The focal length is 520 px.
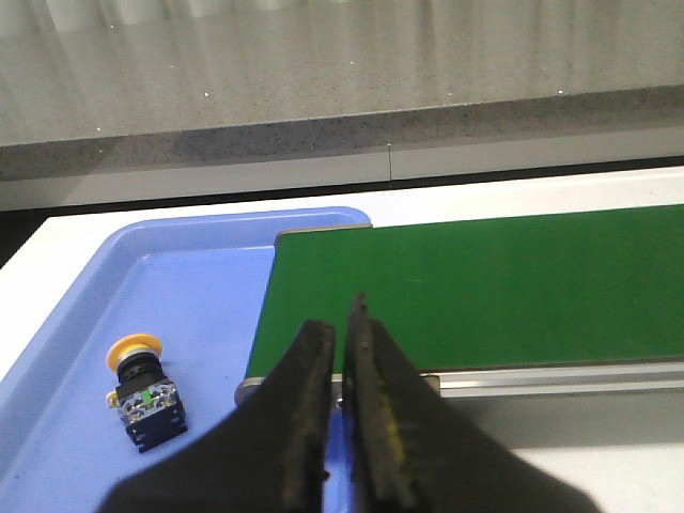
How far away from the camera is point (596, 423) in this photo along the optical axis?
0.324m

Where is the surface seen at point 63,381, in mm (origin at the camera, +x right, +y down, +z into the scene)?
(-213, 113, 402)

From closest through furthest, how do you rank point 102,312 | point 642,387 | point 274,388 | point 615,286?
point 274,388 → point 642,387 → point 615,286 → point 102,312

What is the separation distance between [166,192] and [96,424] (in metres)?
0.318

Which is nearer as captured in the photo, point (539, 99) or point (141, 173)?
point (539, 99)

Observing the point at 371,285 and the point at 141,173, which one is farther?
the point at 141,173

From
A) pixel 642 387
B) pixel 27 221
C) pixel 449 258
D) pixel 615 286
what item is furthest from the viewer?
pixel 27 221

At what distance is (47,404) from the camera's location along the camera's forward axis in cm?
38.3

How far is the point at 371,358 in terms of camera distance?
96 mm

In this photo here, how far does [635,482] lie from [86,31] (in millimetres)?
1198

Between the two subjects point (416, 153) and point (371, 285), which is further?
point (416, 153)

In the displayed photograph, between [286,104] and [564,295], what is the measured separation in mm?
388

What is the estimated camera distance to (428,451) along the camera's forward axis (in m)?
0.067

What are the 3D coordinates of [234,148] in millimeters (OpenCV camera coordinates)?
(-120, -94, 580)

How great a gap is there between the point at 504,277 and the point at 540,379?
0.080 m

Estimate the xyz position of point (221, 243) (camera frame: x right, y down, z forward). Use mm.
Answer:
(-123, 11, 530)

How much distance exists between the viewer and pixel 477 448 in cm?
6.9

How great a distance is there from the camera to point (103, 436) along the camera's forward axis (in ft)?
1.172

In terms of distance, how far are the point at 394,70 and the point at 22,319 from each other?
0.492 meters

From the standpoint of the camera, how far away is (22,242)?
0.631 metres

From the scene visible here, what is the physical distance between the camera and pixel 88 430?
363mm

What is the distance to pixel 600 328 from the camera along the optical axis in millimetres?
301

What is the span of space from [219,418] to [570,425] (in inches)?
8.92
